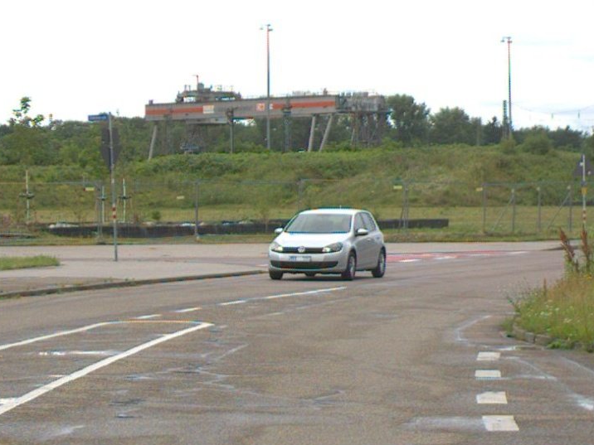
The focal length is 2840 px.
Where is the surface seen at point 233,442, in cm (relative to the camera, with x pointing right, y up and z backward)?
(-44, -151, -1957)

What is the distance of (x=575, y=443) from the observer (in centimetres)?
1963

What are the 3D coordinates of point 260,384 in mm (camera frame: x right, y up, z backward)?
(-326, -1443, -25350)

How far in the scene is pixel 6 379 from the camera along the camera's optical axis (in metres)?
25.5

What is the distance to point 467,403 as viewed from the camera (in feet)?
78.3

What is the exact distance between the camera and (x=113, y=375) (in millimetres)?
25881

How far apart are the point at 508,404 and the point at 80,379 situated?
418 centimetres

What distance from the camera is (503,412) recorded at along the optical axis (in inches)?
887

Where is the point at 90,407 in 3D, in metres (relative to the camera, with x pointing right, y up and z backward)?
(-1.65, -1.46, -22.55)

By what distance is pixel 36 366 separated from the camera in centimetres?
2711

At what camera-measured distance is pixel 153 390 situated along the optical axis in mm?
24675

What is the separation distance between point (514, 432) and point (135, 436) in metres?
2.76

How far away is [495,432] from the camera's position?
20505 millimetres

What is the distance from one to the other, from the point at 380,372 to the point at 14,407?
558 centimetres

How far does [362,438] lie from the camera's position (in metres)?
20.1

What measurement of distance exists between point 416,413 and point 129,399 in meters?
2.64
